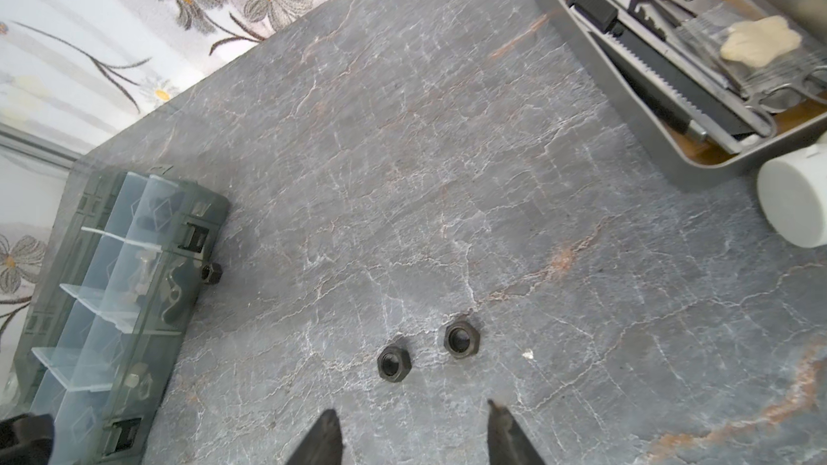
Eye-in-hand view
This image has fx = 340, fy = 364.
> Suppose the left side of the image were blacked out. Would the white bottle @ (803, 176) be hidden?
no
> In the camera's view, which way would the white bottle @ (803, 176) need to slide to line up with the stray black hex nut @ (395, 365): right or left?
left
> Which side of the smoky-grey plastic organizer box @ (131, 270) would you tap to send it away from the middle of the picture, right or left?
right
